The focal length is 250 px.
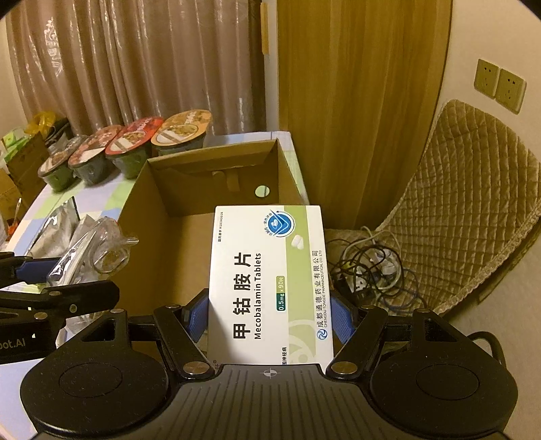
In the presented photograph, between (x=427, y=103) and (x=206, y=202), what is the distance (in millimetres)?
690

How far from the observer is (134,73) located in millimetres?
1052

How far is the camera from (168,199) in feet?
1.34

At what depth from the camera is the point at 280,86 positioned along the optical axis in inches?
22.19

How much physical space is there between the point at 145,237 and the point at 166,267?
64 mm

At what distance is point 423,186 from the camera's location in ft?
2.06

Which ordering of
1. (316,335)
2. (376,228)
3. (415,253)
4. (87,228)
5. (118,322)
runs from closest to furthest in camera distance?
(118,322), (316,335), (87,228), (415,253), (376,228)

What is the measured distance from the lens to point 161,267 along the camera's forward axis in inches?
14.49

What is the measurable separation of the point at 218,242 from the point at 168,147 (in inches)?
16.41

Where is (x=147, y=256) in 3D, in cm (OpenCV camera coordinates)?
(-16.7, 2.9, 32.8)

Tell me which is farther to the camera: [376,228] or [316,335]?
[376,228]

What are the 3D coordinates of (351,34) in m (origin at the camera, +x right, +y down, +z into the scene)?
(0.208, -0.495, 0.453)

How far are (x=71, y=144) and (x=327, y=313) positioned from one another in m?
0.81

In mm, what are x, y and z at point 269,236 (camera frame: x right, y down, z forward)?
(2, 0, 141)

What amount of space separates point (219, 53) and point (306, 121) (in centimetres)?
86.0

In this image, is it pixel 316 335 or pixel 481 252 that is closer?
pixel 316 335

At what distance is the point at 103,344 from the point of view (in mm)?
58

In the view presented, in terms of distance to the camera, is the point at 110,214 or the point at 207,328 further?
the point at 110,214

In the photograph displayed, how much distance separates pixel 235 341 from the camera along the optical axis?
0.384 feet

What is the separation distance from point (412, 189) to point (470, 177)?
0.806 ft

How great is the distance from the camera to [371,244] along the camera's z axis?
2.511 ft

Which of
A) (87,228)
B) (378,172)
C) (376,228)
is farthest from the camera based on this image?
(376,228)

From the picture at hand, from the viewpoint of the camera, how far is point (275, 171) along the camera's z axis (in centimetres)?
40.1
